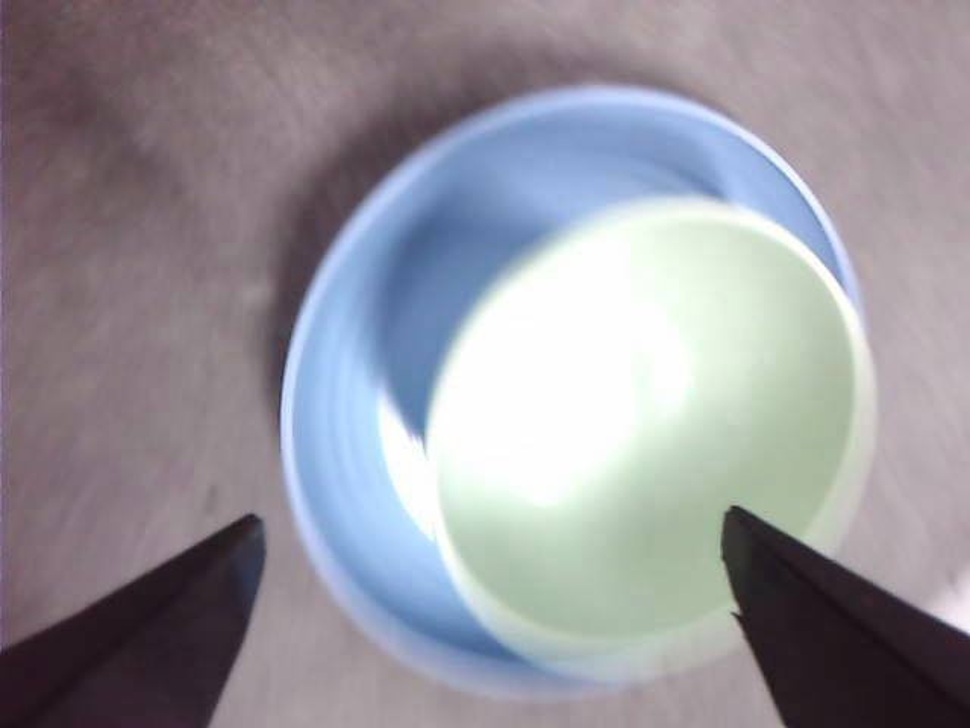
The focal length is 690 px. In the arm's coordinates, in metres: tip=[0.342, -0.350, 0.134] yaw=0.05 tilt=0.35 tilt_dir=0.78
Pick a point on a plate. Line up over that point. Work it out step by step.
Plate: pixel (356, 440)
Spot straight below the gripper: (437, 447)
Offset right in the picture ~ -0.019 m
Offset up in the picture ~ -0.005 m
Picture right, in the arm's axes = (cos(yaw), sin(yaw)) = (cos(0.05), sin(0.05)) = (0.999, 0.050)
Picture up, in the arm's axes = (-sin(yaw), cos(yaw)) = (-0.050, 0.999)
Move = offset right * picture right + offset up * picture up = -0.019 * (0.999, 0.050) + (-0.005) * (-0.050, 0.999) = (-0.019, -0.006) m
Goal = tip + move = (0.342, -0.350) + (-0.019, -0.006) = (0.323, -0.356) m
Length of the move = sqrt((-0.019)**2 + (-0.006)**2) = 0.01992 m
Lined up before the move (within 0.02 m)? 0.01992 < 0.02, so yes
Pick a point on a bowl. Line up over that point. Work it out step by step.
Bowl: pixel (652, 440)
Spot straight below the gripper: (437, 447)
Offset right in the picture ~ 0.088 m
Offset up in the picture ~ -0.014 m
Picture right, in the arm's axes = (cos(yaw), sin(yaw)) = (cos(0.05), sin(0.05)) = (0.999, 0.050)
Picture up, in the arm's axes = (-sin(yaw), cos(yaw)) = (-0.050, 0.999)
Move = offset right * picture right + offset up * picture up = 0.088 * (0.999, 0.050) + (-0.014) * (-0.050, 0.999) = (0.089, -0.010) m
Goal = tip + move = (0.342, -0.350) + (0.089, -0.010) = (0.431, -0.360) m
Length of the move = sqrt(0.089**2 + (-0.010)**2) = 0.090 m
Lined up before the move (within 0.02 m)? 0.090 >= 0.02, so no
